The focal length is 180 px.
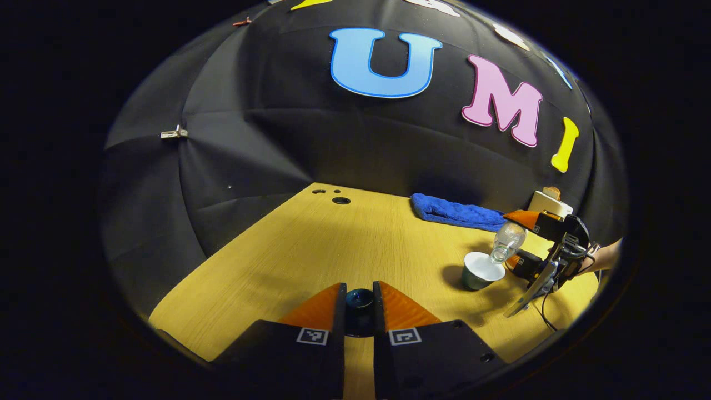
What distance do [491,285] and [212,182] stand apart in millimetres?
815

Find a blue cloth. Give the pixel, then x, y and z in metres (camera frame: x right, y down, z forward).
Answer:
[452,211], at (0.307, 0.023, 0.504)

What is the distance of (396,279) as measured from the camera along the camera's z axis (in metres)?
0.245

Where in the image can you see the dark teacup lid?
(359,298)

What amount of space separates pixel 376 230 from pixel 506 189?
542mm

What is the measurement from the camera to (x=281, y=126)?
1.610 feet

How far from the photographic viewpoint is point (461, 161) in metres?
0.478

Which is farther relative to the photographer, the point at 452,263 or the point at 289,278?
the point at 452,263

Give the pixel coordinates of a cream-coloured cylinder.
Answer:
(550, 202)

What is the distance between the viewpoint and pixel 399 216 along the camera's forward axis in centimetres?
46.9

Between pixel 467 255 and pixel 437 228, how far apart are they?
0.189m

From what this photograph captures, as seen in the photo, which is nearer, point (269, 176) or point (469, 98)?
point (469, 98)

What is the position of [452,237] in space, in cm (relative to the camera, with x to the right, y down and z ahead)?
(23.8, 9.1, 38.4)

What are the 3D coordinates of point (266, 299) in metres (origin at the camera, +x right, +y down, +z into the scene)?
(-0.110, 0.133, 0.171)

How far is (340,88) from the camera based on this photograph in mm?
403

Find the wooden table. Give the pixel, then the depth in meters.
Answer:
(311, 249), 0.290 meters

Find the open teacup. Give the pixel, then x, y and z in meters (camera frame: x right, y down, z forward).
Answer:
(481, 270), at (0.198, 0.117, 0.211)

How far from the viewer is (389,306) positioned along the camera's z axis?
0.099 metres

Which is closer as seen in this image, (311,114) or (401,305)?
(401,305)

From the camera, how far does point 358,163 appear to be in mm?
553

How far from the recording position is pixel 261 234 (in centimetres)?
30.4

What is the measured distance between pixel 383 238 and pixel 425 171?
30.8 centimetres

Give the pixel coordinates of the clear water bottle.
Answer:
(505, 241)
